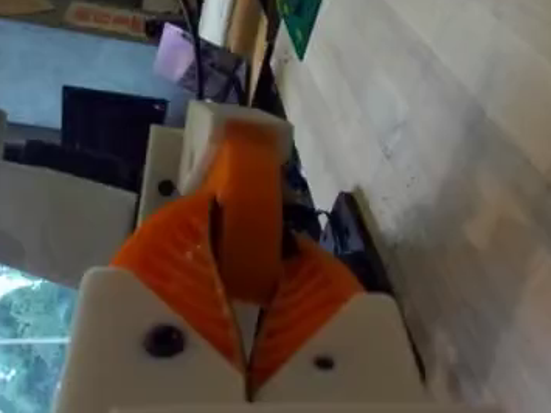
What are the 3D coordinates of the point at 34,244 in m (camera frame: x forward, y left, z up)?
(0.294, 0.127, -0.020)

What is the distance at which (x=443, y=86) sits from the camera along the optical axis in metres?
0.393

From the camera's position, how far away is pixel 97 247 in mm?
288

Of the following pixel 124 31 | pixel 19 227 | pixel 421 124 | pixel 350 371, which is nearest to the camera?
pixel 350 371

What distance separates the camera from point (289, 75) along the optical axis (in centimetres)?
78.3

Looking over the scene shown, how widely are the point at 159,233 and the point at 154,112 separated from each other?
68.45 inches

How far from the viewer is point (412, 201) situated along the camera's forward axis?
1.367ft

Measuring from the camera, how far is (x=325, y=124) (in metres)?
0.615

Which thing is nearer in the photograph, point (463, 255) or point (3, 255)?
point (3, 255)

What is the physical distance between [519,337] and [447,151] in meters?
0.132

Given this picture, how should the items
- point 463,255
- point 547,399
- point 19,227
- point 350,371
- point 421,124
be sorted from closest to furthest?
point 350,371 < point 547,399 < point 19,227 < point 463,255 < point 421,124

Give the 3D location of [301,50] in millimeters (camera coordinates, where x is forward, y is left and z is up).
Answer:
(724, -33, 200)

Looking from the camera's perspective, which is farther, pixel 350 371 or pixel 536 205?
pixel 536 205

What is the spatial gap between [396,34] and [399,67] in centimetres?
3.2

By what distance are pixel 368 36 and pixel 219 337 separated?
0.444 m

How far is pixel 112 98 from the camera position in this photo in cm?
181.3

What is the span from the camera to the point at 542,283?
0.285m

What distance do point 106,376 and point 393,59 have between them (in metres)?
0.405

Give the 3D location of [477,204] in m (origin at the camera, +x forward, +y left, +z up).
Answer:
(0.341, -0.118, 0.002)

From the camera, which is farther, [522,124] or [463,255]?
[463,255]

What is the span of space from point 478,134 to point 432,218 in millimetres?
67

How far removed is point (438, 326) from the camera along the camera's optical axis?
36.5 centimetres

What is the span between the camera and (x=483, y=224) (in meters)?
0.334
